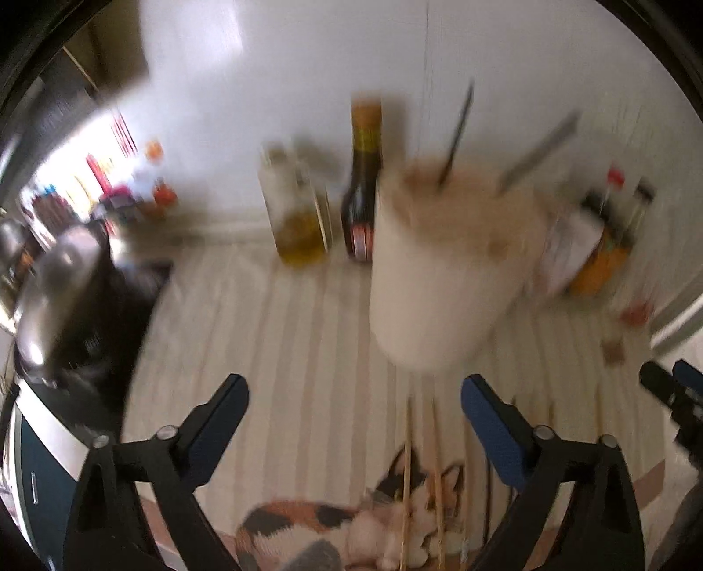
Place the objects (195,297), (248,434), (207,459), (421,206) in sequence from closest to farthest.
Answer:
(207,459)
(421,206)
(248,434)
(195,297)

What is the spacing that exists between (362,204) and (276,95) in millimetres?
188

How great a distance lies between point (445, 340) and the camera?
246 millimetres

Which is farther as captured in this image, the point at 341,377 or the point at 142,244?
the point at 142,244

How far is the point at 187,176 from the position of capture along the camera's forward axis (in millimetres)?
354

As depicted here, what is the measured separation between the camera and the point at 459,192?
0.660ft

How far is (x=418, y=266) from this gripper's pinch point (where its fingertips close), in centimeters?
8.9

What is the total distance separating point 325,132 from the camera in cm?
30.6

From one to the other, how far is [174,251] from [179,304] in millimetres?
150

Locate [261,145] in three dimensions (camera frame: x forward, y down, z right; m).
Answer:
(0.319, -0.218, -0.132)

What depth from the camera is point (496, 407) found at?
8.0cm

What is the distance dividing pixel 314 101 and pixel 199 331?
1.178 feet

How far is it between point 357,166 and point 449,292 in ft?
0.65

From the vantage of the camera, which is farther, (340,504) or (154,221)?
(154,221)

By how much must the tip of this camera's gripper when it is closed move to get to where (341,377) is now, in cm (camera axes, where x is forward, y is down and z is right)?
(18.7, 6.0, -1.6)

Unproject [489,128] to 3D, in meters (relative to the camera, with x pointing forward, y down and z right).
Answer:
(0.272, -0.227, 0.180)

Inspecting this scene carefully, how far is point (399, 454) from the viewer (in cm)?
26.3

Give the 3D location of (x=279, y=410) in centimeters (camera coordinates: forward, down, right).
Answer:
(29.5, 13.3, -9.0)

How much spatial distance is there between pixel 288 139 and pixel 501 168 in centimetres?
30.6

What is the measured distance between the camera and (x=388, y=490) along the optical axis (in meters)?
0.24

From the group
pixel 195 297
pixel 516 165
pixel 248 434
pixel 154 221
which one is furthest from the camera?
pixel 154 221

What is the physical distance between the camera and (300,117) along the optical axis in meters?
0.28

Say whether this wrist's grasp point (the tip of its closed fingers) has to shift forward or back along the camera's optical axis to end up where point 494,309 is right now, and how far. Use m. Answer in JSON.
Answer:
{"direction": "forward", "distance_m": 0.083}

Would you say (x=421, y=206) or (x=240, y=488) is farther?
(x=240, y=488)

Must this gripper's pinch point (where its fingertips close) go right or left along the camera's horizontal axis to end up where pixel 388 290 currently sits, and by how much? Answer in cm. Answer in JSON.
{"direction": "right", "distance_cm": 3.0}

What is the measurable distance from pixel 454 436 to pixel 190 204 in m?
0.55

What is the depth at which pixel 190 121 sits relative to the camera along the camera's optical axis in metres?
0.27
